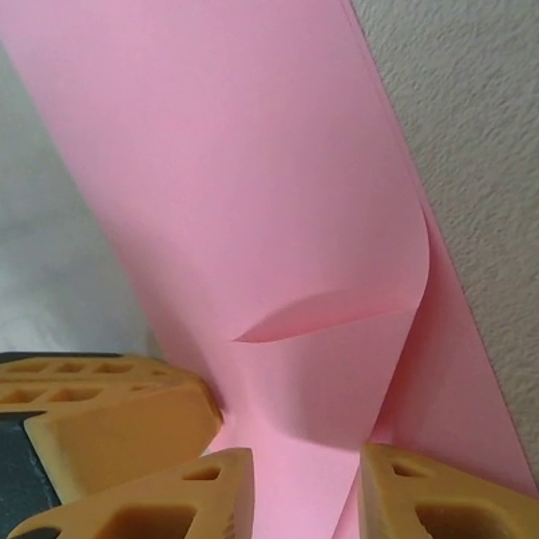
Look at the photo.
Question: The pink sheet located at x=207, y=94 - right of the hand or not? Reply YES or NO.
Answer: NO

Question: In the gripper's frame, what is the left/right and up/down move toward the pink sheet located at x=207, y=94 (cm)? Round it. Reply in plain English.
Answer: The sideways and vertical offset from the gripper's axis to the pink sheet located at x=207, y=94 is 2 centimeters to the left and 6 centimeters up.

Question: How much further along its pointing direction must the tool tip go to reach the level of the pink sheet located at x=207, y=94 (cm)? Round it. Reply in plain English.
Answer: Along the tool axis, the pink sheet located at x=207, y=94 sits beyond the tool tip by 3 centimeters.

